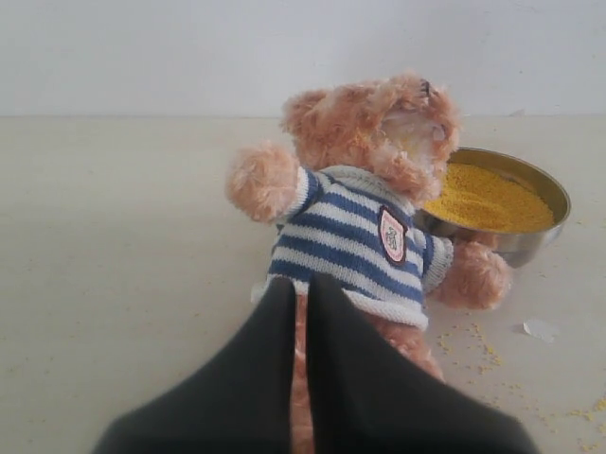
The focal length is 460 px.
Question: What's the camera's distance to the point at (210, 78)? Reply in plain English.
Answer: From the lens, the point at (210, 78) is about 64.8 centimetres away.

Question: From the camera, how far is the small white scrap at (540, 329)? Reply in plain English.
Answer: Looking through the camera, the small white scrap at (540, 329) is about 35.9 centimetres away.

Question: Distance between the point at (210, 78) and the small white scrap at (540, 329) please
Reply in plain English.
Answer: A straight line from the point at (210, 78) to the small white scrap at (540, 329) would be 50.2 centimetres long.

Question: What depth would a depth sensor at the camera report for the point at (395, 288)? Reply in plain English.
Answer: From the viewpoint of this photo, the point at (395, 288) is 25.9 centimetres away.

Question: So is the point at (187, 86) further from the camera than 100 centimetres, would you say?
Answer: no

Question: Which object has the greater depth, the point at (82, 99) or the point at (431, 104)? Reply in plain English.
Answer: Ranking the point at (82, 99) and the point at (431, 104) by depth, the farther comes out as the point at (82, 99).

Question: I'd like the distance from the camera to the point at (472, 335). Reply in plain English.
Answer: The camera is separated from the point at (472, 335) by 35.2 centimetres.

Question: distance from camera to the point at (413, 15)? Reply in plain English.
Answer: The point at (413, 15) is at a depth of 60.8 centimetres.

